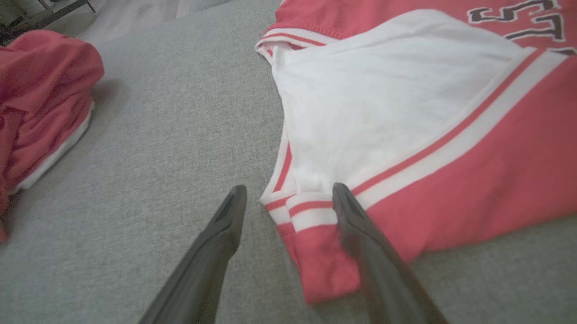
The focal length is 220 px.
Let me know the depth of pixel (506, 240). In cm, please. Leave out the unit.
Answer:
8.8
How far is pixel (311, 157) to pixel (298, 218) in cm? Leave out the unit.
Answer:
3.3
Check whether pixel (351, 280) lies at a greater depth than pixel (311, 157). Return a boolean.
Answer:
False
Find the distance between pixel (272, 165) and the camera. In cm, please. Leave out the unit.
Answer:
11.9
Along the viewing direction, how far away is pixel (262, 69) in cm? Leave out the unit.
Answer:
16.3
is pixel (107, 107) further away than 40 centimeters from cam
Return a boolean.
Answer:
False
